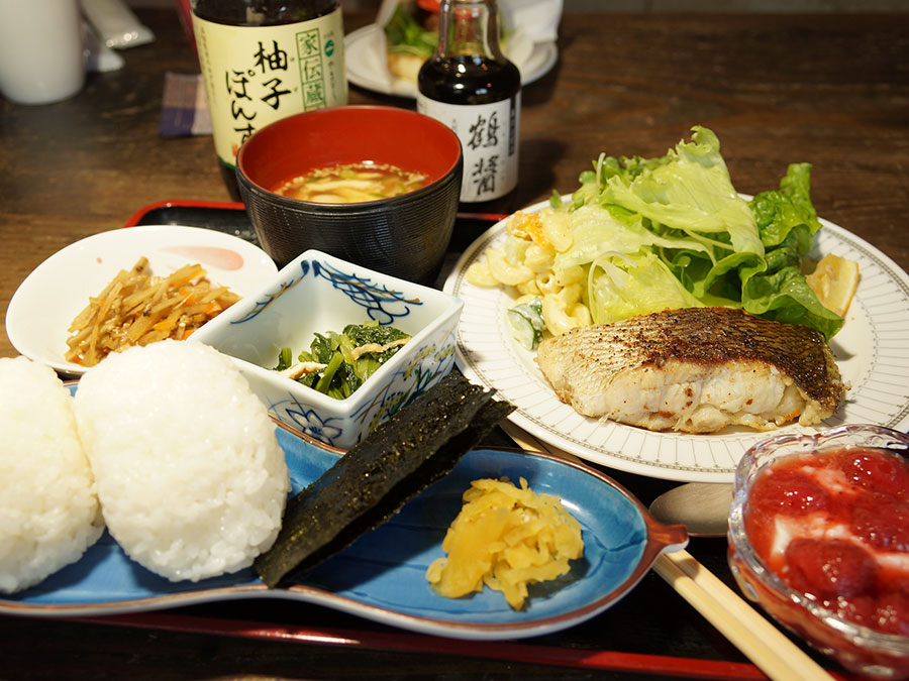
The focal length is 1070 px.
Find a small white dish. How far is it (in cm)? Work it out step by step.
Position in the image: (323, 313)
Opposite edges: (190, 337), (452, 345)
Apparent span = sqrt((452 - 190)^2 + (345 - 337)^2) = 262 px
True span ≈ 10.9 cm
Distance = focal length * true span / apparent span = 1070 * 10.9 / 262 = 44.5 cm
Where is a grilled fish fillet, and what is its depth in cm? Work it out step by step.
Position in the image: (694, 371)
Opposite edges: (539, 365), (839, 377)
Apparent span = sqrt((839 - 539)^2 + (377 - 365)^2) = 300 px
True span ≈ 12.3 cm
Distance = focal length * true span / apparent span = 1070 * 12.3 / 300 = 43.9 cm
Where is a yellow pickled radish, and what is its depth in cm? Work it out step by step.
Position in the image: (505, 543)
Opposite edges: (426, 571), (574, 519)
Apparent span = sqrt((574 - 426)^2 + (571 - 519)^2) = 157 px
True span ≈ 5.4 cm
Distance = focal length * true span / apparent span = 1070 * 5.4 / 157 = 36.8 cm
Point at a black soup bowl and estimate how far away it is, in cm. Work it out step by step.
Position in the image: (364, 222)
Opposite edges: (236, 172), (457, 202)
Apparent span = sqrt((457 - 236)^2 + (202 - 172)^2) = 223 px
True span ≈ 10.2 cm
Distance = focal length * true span / apparent span = 1070 * 10.2 / 223 = 48.9 cm
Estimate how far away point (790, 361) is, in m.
0.437
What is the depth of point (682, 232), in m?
0.512
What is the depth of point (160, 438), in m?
0.357
